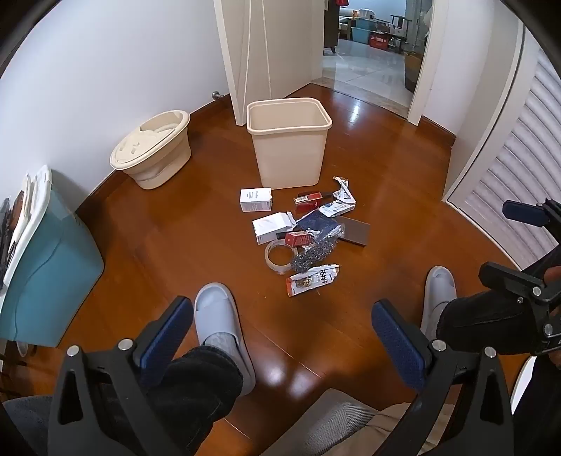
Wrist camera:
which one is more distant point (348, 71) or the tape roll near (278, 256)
point (348, 71)

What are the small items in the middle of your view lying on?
The brown wooden floor

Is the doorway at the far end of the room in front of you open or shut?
Open

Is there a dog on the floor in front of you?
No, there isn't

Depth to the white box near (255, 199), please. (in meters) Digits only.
0.665

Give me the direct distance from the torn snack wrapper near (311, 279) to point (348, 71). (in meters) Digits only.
2.077

